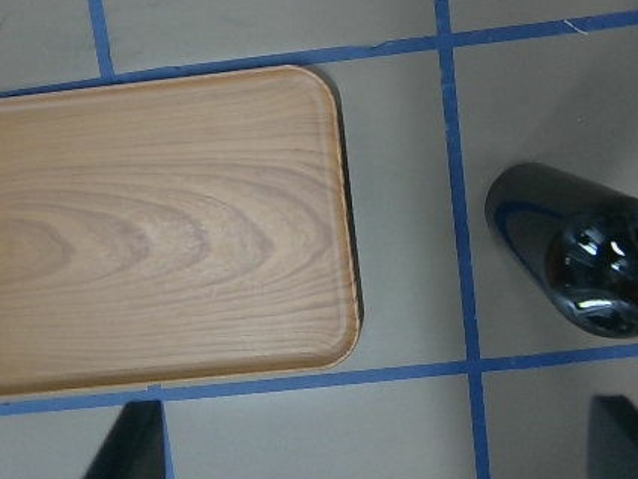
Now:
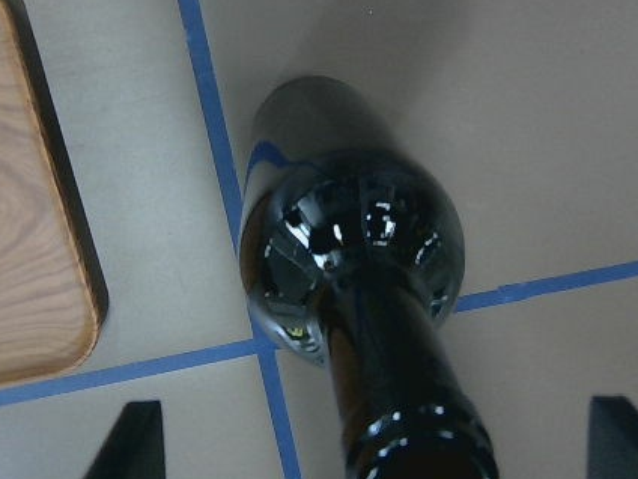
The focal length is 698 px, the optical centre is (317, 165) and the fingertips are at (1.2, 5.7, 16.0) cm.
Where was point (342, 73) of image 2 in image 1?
[556, 161]
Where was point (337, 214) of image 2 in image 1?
[614, 236]
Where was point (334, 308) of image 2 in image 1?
[631, 284]
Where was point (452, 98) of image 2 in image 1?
out of view
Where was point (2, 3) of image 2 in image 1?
[332, 97]
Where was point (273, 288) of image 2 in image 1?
[572, 281]
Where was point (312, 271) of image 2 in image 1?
[604, 269]
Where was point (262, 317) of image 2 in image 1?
[560, 298]
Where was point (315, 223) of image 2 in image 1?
[599, 242]
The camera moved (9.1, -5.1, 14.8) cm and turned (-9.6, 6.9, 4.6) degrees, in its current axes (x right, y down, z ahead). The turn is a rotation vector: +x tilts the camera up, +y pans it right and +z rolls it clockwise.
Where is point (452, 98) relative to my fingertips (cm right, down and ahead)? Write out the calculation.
Same point in image 1: out of view, so can't triangulate
Depth by eye ≈ 37.0 cm
Right of the camera = (x − centre x) × depth / focal length = (452 − 317) × 37.0 / 698 = 7.2 cm
Down from the camera = (y − centre y) × depth / focal length = (98 − 165) × 37.0 / 698 = -3.6 cm
Offset = (right, down, depth) − fingertips = (7.2, -3.6, 37.0) − (1.2, 5.7, 16.0) = (6.0, -9.3, 21.0) cm
Between the fingers? no
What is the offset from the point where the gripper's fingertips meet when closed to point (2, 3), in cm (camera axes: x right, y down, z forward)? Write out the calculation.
Same point in image 1: (332, 97)
Lens distortion: small
Corrected for the turn = (332, 97) rotated by (9.6, -6.9, -4.6) degrees = (236, -22)
Parallax in x = 236 − 2 = 234 px
Pixels from centre = 236 − 317 = -81 px
Depth = (focal length × move right − pixels from centre × move ahead) / parallax = (698 × 9.1 − (-81) × 14.8) / 234 = (6351.8 − (-1198.8)) / 234 = 7550.6 / 234 = 32.3 cm
Right of the camera = (x − centre x) × depth / focal length = (2 − 317) × 32.3 / 698 = -14.6 cm
Down from the camera = (y − centre y) × depth / focal length = (3 − 165) × 32.3 / 698 = -7.5 cm
Offset = (right, down, depth) − fingertips = (-14.6, -7.5, 32.3) − (1.2, 5.7, 16.0) = (-15.8, -13.2, 16.3) cm
Between the fingers? no
